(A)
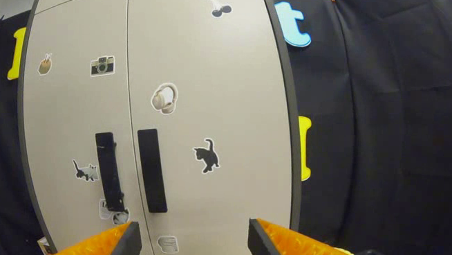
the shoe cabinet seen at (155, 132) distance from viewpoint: 32cm.
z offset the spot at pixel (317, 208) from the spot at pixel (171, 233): 58cm.
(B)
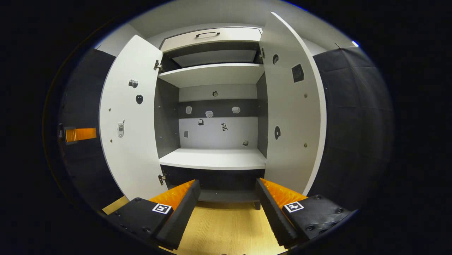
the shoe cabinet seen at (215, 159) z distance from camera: 50cm.
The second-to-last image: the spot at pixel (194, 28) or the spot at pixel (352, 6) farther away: The spot at pixel (352, 6).
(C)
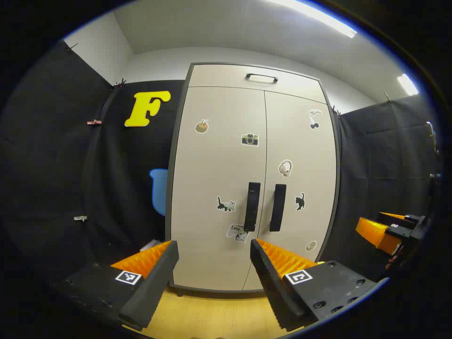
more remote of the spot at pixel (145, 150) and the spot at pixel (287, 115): The spot at pixel (145, 150).
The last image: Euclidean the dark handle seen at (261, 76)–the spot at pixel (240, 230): 58cm.
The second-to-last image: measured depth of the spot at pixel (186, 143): 70cm.
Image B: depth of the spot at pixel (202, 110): 67cm.
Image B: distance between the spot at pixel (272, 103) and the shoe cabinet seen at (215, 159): 36cm.
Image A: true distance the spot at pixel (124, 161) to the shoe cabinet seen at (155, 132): 9cm.
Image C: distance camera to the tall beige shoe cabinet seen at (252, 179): 40cm.
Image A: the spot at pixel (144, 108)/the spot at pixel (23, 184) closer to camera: The spot at pixel (144, 108).
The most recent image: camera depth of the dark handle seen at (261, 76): 44cm.
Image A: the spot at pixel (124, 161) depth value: 34cm.
